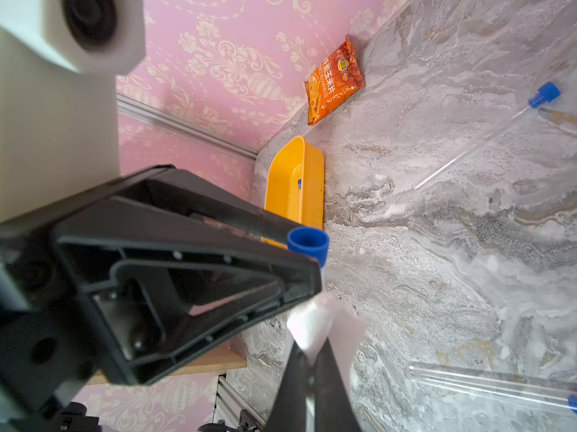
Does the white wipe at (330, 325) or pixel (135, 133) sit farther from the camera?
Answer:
pixel (135, 133)
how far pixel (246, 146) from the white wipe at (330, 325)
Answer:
36.7 in
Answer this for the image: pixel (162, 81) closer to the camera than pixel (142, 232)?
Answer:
no
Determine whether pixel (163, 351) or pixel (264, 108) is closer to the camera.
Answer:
pixel (163, 351)
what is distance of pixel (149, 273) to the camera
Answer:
3.6 in
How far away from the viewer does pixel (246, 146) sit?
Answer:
37.7 in
